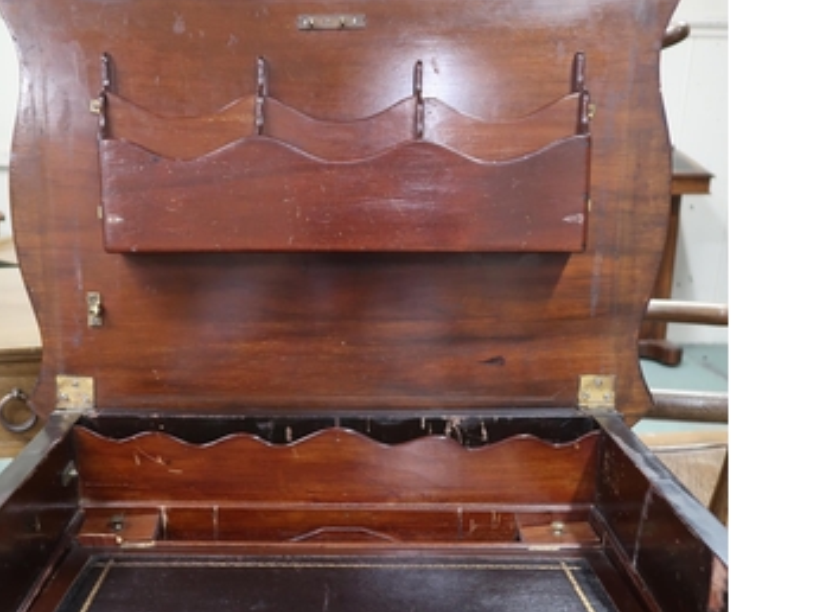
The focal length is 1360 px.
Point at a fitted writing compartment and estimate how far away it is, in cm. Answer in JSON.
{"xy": [345, 176], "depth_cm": 113.8}
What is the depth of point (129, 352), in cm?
127.1
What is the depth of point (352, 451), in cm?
124.1
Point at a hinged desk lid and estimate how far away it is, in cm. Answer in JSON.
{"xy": [342, 179], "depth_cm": 113.8}
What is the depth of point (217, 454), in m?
1.237
